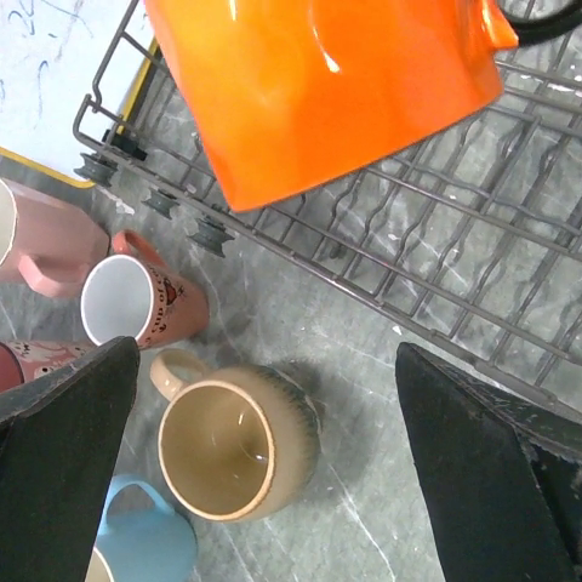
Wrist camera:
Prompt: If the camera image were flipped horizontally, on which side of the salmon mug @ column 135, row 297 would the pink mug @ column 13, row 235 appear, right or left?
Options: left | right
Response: right

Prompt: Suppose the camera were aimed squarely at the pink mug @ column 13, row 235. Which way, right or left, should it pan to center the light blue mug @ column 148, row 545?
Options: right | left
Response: right

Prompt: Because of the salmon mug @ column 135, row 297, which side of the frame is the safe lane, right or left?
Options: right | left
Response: right

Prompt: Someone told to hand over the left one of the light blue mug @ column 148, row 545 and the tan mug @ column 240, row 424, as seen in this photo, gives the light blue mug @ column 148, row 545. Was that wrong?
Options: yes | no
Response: no

